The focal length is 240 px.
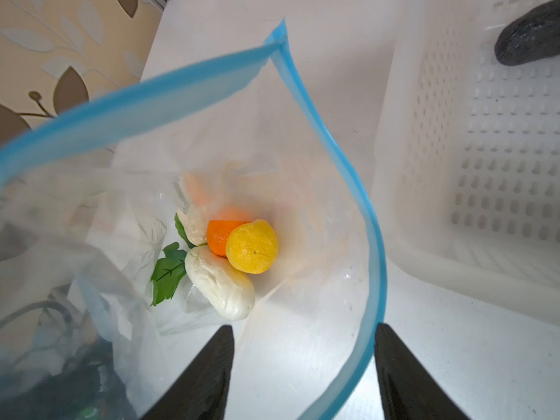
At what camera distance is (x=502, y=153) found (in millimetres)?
181

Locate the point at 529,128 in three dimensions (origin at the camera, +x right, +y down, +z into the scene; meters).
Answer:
(0.210, -0.064, 0.173)

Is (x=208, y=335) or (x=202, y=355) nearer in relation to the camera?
(x=202, y=355)

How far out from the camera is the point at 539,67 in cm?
17.5

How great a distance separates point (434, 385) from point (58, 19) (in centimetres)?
81.4

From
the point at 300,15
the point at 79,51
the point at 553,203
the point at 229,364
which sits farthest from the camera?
the point at 79,51

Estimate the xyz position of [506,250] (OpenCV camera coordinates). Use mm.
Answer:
(182, 30, 170)

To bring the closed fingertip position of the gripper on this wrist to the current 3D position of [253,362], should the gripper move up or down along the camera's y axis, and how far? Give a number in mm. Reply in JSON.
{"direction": "down", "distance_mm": 117}

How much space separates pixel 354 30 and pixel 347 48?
0.03 meters

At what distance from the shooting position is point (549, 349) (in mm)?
149

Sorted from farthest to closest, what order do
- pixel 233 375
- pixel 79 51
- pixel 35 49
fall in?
pixel 79 51, pixel 35 49, pixel 233 375

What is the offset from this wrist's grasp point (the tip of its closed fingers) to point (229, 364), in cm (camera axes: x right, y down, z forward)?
(-2.9, 0.8, 0.1)

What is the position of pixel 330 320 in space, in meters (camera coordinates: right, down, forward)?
(0.054, 0.106, 0.241)

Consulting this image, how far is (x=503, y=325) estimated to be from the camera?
0.542 feet

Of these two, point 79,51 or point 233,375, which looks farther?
point 79,51

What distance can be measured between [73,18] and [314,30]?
566mm

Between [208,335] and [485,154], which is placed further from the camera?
[208,335]

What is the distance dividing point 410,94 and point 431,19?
0.06 m

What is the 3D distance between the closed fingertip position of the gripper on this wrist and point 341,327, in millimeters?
160

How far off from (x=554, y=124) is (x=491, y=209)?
0.262 ft

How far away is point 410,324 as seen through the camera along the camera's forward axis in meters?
0.20

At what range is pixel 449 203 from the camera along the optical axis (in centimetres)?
19.8

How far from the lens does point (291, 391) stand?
0.25m

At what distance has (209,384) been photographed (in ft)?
0.26

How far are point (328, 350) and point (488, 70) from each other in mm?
297

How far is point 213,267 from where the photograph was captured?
272 millimetres

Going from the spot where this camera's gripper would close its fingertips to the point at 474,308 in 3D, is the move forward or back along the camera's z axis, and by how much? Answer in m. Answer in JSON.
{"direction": "forward", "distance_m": 0.082}
